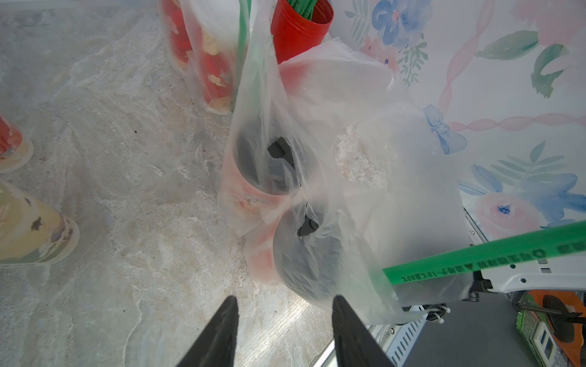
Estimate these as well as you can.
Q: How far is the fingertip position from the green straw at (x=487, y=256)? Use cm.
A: Approximately 10.1 cm
